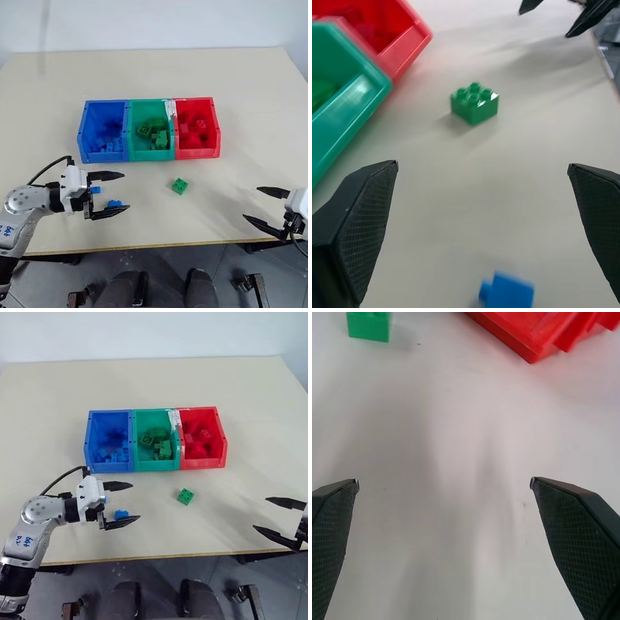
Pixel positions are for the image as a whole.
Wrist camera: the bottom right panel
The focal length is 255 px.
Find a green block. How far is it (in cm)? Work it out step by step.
Location: (368, 324)
Endpoints: (347, 327), (389, 327)
Size in pixels = 389 - 347 = 42 px
Physical size ≈ 3.3 cm
Depth = focal length * physical size / size in pixels = 255 * 3.3 / 42 = 20.0 cm
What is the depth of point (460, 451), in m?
0.16
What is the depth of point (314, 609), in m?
0.06
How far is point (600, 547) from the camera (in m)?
0.06
